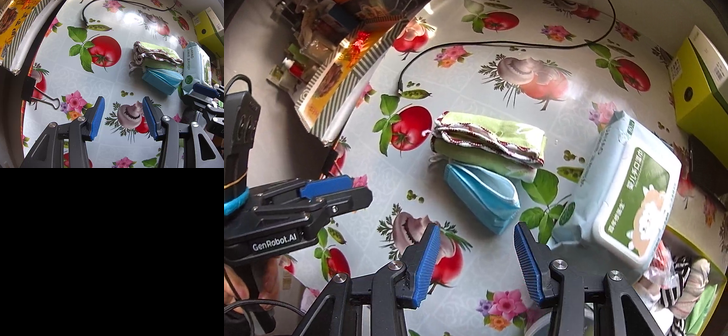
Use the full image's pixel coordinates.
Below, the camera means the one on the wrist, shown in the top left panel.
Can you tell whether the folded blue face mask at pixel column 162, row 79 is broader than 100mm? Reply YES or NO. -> NO.
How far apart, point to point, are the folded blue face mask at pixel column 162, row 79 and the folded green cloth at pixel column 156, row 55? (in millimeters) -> 53
